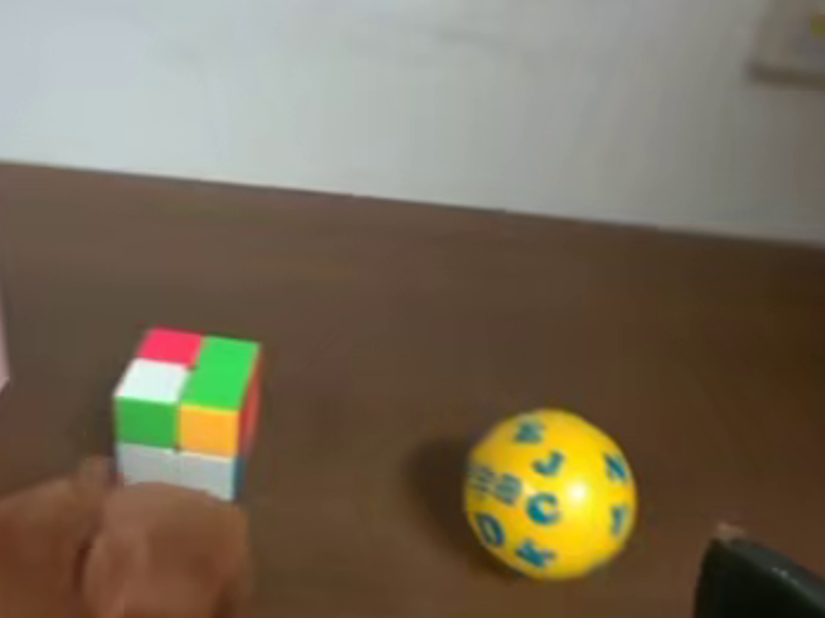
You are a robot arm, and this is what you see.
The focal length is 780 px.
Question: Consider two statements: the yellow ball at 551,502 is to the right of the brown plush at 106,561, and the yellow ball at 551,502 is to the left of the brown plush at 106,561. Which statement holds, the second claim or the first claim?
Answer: The first claim.

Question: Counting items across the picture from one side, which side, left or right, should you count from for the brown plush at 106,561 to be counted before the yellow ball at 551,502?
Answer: Left.

